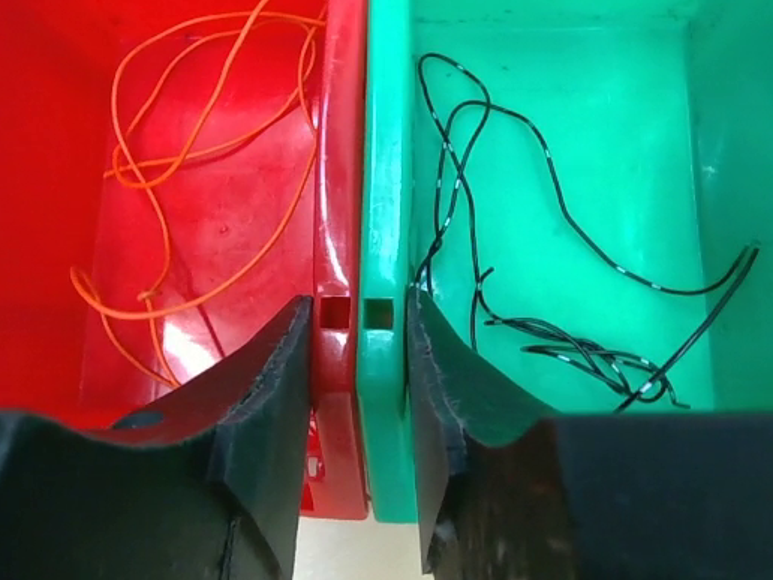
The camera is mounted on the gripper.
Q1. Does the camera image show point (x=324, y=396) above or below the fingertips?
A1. Below.

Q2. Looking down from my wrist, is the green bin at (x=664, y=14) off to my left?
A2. Nope.

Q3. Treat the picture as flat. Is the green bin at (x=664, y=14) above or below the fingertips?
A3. Above.

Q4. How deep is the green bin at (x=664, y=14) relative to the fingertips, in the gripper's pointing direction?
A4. 10.8 cm.

